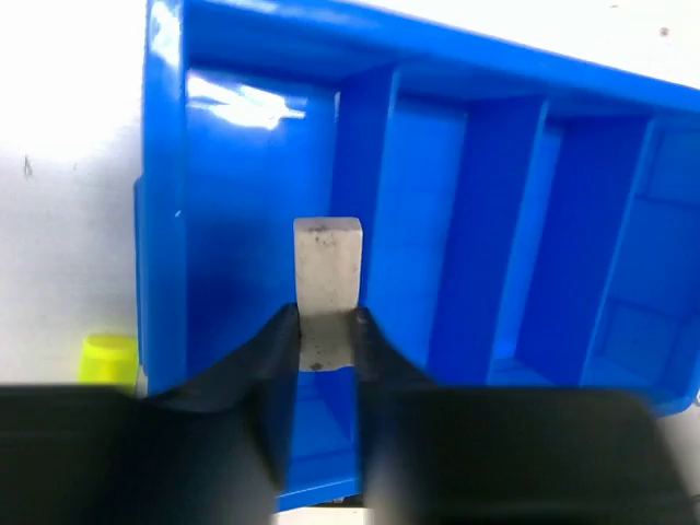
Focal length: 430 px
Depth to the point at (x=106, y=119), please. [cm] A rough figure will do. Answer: Estimated at 19 cm.
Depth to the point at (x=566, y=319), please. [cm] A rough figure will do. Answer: Estimated at 29 cm.
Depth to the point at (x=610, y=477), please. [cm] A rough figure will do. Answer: Estimated at 3 cm.
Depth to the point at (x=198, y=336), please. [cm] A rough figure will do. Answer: Estimated at 23 cm.
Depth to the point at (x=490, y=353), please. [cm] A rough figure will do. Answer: Estimated at 24 cm.
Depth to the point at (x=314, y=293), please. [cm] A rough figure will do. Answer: Estimated at 14 cm.
